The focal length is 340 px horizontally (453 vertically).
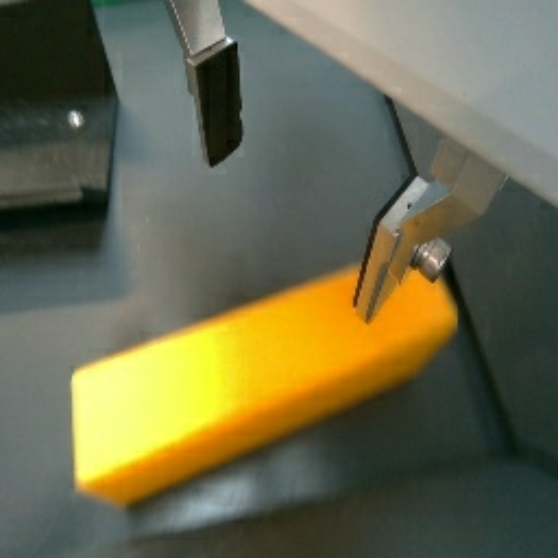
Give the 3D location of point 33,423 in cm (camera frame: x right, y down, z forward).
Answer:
(-11.5, 5.2, 16.2)

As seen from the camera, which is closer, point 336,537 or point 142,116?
point 336,537

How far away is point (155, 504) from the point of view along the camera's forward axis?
15.2 centimetres

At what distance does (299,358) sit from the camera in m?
0.130

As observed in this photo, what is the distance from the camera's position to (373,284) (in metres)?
0.124

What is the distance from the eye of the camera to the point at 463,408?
0.176 meters

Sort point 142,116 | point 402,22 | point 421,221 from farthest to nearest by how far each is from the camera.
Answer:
point 142,116
point 421,221
point 402,22

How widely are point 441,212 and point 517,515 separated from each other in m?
0.105

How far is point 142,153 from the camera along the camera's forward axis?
0.235 meters

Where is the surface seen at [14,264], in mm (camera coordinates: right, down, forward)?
(-150, -6, 195)

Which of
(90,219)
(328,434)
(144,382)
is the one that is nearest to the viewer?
(144,382)

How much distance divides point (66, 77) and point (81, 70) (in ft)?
0.038

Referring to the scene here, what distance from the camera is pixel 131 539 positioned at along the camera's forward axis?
0.473 feet

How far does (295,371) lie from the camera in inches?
5.03

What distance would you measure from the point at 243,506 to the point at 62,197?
14.5 cm

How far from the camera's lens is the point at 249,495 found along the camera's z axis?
0.155 metres

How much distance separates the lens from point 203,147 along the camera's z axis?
0.542 ft

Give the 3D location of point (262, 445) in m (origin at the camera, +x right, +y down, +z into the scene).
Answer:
(-0.005, 0.060, 0.164)

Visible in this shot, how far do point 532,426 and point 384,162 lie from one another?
0.149 metres

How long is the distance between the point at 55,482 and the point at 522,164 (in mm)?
191

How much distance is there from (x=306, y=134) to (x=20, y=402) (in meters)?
0.212

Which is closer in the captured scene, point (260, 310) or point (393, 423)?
point (260, 310)

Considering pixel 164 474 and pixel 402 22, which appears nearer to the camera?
pixel 402 22
